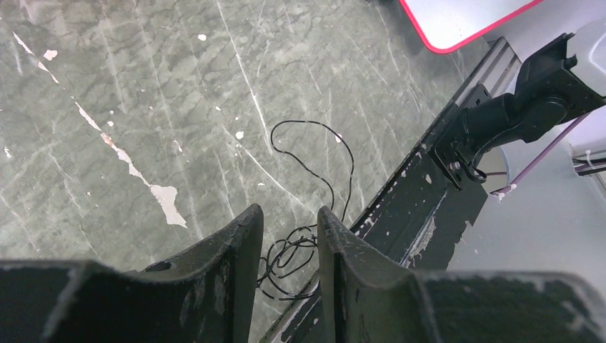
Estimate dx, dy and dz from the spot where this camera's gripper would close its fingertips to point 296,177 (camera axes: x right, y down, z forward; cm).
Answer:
(0.1, -1.4, 13.7)

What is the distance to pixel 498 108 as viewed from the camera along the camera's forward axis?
1.235 feet

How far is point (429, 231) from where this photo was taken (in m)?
0.35

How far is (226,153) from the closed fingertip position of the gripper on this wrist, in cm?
12.7

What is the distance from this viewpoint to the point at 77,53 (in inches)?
8.70

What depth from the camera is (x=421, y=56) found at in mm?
438

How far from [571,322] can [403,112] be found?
38.0 cm

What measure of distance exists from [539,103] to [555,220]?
298 millimetres

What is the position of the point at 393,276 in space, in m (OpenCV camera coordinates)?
(0.020, 0.023, 0.068)

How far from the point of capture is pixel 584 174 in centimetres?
60.4

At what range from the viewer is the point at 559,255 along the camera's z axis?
0.49m

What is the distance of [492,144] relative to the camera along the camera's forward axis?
400 millimetres

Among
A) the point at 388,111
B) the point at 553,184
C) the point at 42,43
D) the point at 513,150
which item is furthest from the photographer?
the point at 553,184

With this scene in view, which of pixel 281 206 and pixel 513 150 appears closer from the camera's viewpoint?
pixel 281 206

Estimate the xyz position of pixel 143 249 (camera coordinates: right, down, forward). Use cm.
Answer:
(-11.0, 5.3, 21.1)

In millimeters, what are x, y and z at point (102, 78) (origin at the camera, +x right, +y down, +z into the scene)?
(-147, -70, 225)

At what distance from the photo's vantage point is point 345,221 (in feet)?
0.99

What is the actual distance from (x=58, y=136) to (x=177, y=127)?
0.08m

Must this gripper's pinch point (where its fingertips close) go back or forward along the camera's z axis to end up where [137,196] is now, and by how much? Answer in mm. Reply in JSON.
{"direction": "forward", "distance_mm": 68}

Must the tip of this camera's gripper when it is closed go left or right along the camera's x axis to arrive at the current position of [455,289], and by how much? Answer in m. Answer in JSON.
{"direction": "right", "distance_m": 0.022}

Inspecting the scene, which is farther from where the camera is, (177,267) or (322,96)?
(322,96)

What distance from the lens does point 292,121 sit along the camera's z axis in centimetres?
29.8

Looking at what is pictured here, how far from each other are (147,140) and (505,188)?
1.540 ft

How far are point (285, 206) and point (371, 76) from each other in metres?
0.20

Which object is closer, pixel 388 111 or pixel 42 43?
pixel 42 43

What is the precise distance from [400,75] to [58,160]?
0.37 m

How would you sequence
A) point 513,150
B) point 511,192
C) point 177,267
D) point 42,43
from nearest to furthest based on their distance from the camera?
point 177,267
point 42,43
point 511,192
point 513,150
